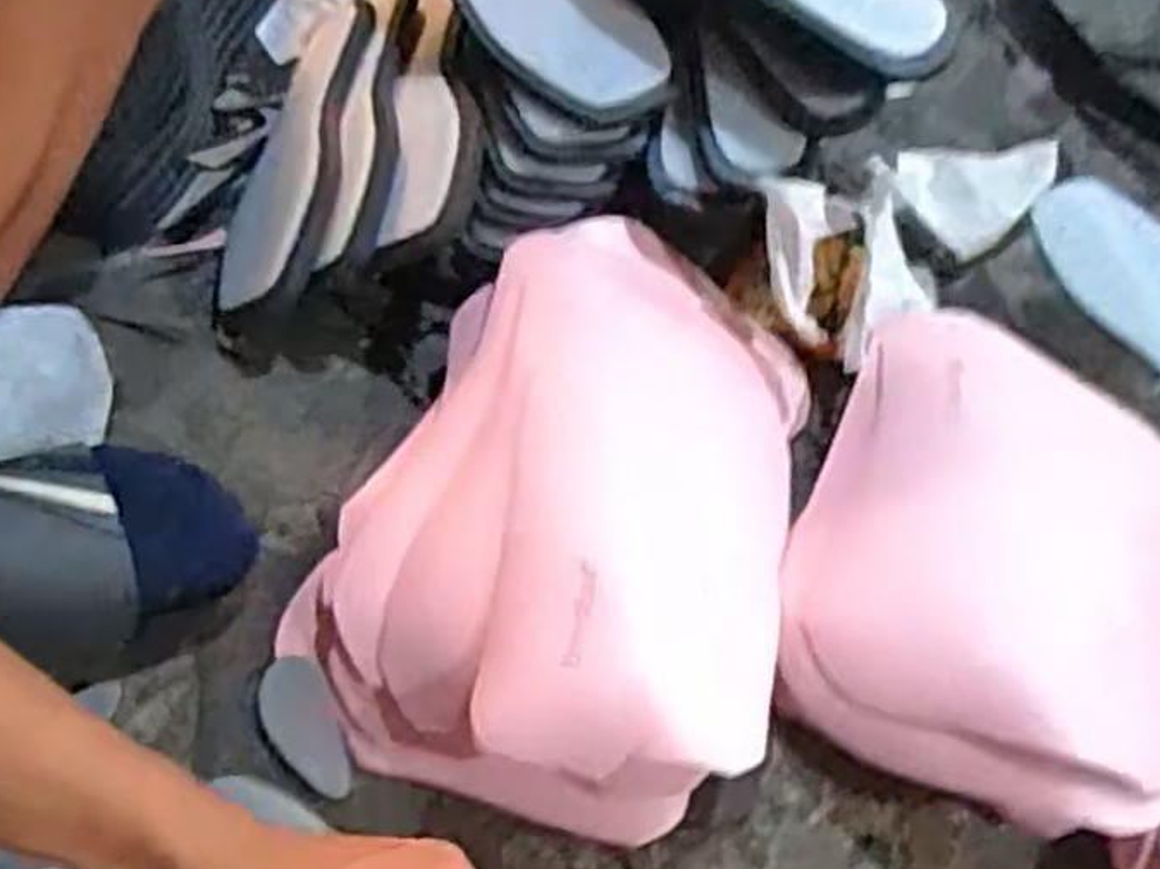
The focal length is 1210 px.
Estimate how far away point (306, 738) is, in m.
0.56
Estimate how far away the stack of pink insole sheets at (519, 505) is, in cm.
61.5
